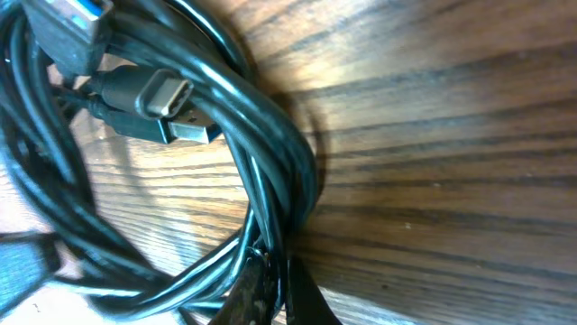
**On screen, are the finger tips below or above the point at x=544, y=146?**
below

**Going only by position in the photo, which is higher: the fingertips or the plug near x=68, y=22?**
the plug near x=68, y=22

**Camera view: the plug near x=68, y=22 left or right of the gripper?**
left

